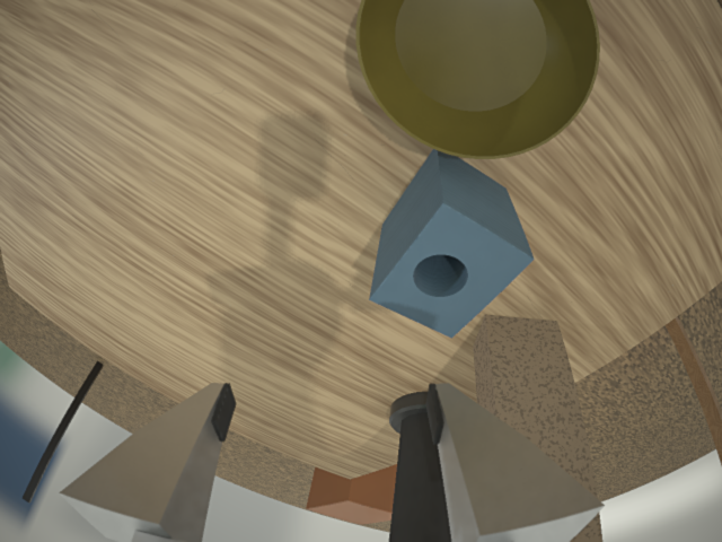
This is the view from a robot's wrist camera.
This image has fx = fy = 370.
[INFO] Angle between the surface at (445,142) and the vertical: 8°
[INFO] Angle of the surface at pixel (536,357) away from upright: 0°
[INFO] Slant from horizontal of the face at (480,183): 90°
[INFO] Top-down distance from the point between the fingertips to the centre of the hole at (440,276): 4.2 cm
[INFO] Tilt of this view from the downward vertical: 40°
